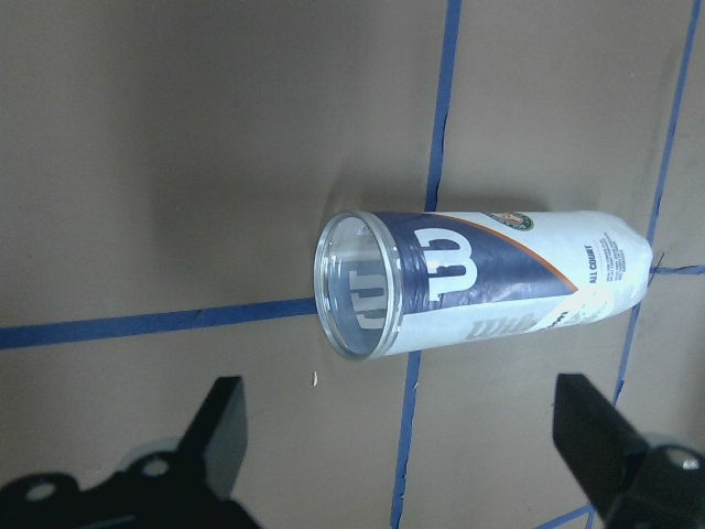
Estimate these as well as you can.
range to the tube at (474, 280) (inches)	9.8
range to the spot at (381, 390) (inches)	13.1
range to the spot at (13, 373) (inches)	8.8
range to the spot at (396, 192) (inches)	11.8
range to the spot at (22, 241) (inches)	8.4
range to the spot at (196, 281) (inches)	10.0
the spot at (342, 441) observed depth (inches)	12.8
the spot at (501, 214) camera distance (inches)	11.4
